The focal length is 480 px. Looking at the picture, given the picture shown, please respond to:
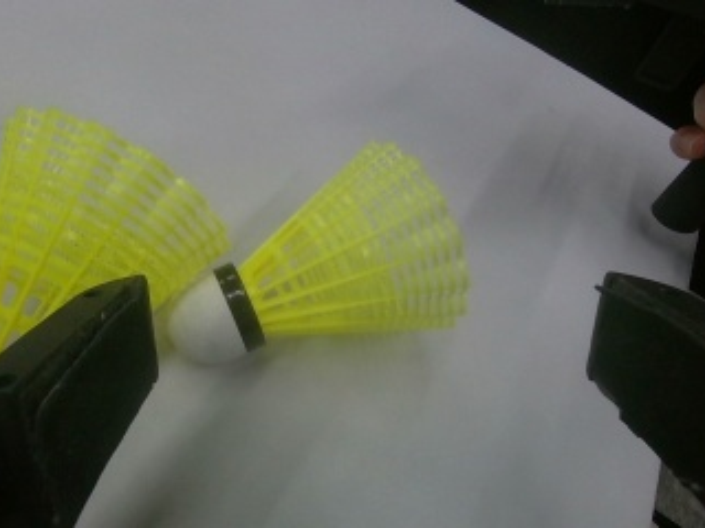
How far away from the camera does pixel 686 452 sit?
2.98 inches

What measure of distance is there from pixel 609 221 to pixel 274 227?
0.622ft

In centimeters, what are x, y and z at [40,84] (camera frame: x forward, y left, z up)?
(18.9, 13.0, 7.5)

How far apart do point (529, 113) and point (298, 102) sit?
6.31 inches

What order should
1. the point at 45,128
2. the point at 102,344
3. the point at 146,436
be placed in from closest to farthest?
the point at 102,344 < the point at 45,128 < the point at 146,436

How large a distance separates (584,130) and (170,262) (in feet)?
0.996

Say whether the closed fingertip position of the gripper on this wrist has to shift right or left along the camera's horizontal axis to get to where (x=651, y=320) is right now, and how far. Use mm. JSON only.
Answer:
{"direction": "right", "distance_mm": 44}

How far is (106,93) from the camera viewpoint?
19.9cm

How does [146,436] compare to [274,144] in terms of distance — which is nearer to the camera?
[146,436]

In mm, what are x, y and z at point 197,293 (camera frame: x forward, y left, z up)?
(126, 42, -8)

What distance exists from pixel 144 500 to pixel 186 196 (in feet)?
0.249

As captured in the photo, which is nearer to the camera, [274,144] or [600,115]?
[274,144]

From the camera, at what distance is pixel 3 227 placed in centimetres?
10.0

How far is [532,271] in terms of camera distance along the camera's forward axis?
219mm

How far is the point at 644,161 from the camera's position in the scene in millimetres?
327

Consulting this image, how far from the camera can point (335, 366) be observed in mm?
156

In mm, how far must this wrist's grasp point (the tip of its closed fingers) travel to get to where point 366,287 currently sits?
18

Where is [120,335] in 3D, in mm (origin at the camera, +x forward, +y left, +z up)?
(72, 36, -11)

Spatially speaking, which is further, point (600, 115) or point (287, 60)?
point (600, 115)

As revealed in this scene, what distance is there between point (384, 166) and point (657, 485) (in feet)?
0.486

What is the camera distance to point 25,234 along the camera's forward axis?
3.89 inches

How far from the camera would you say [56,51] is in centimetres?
20.4

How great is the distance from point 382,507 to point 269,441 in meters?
0.036

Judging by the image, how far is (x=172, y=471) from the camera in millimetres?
120

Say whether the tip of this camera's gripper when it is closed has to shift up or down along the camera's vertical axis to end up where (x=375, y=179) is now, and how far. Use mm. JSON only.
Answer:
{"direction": "up", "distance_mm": 30}

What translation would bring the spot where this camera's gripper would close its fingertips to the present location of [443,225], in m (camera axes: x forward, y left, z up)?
(0.017, -0.021, 0.017)

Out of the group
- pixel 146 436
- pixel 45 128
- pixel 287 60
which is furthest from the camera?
pixel 287 60
